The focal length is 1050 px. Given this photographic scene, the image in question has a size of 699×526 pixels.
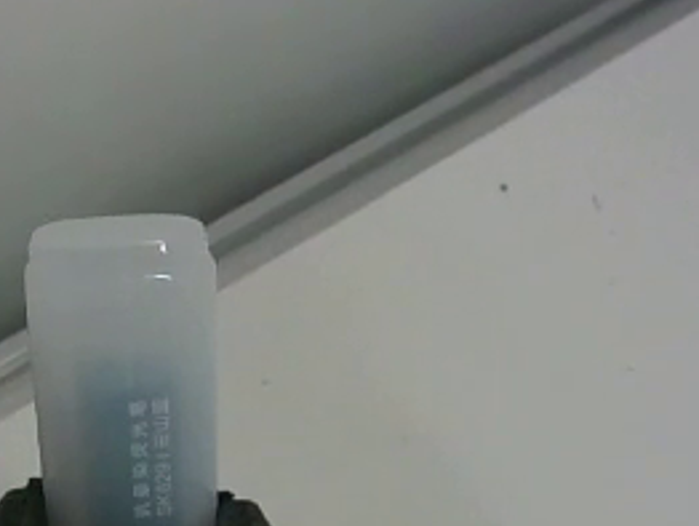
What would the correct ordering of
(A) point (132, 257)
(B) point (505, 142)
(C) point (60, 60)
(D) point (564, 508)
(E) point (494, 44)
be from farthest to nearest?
(E) point (494, 44), (B) point (505, 142), (C) point (60, 60), (D) point (564, 508), (A) point (132, 257)

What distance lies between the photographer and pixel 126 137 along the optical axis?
471 mm

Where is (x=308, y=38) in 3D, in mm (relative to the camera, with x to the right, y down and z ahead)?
(-21, -105, 515)

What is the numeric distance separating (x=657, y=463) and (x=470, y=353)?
75 mm

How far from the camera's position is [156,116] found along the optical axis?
1.558 feet

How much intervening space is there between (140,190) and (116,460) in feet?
1.277

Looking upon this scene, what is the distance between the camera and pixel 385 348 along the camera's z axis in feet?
1.300

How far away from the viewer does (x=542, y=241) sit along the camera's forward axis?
43.5cm

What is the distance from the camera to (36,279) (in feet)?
0.390

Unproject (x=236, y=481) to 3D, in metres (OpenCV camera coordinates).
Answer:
(-0.039, 0.076, 0.357)

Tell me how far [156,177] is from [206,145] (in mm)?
30

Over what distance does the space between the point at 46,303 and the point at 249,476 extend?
0.249 metres

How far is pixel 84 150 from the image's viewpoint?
45.6 centimetres

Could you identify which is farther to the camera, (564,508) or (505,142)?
(505,142)

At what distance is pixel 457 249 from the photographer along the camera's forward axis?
0.427m

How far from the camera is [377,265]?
418 mm

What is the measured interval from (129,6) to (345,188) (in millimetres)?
121

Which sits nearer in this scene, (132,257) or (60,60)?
(132,257)

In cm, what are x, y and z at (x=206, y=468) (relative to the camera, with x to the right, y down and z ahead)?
(-1.8, 2.6, 13.1)

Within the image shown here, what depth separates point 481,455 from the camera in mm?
376

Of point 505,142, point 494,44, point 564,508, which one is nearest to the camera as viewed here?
point 564,508

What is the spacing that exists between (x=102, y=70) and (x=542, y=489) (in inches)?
9.40

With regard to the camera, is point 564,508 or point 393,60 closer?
point 564,508
